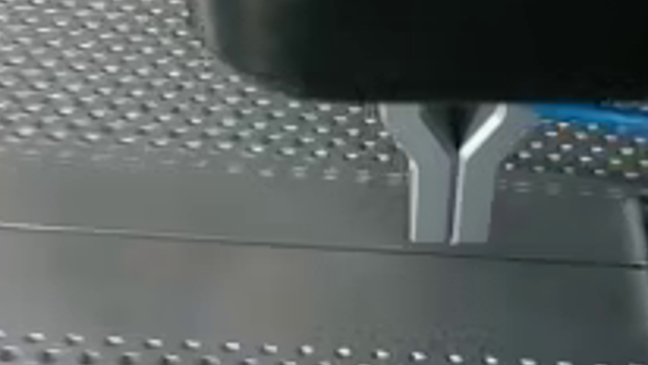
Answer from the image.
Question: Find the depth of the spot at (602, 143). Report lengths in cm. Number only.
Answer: 61.9

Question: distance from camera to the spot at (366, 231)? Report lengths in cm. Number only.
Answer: 56.2

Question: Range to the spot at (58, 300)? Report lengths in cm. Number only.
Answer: 52.2

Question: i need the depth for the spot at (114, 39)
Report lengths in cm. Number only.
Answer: 65.4

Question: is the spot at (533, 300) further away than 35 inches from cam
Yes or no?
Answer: No

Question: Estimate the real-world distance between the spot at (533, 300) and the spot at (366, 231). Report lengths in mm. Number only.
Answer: 104

